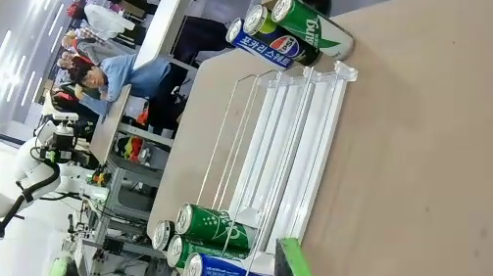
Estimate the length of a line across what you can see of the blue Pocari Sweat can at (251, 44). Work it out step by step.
Physical size ≈ 11.7 cm
Edge pixels: (230, 26), (277, 65)
Size in pixels = √((277 − 230)² + (65 − 26)²) = 61 px
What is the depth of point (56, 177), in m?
1.034
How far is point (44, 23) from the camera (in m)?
4.733
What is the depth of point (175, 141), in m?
1.131
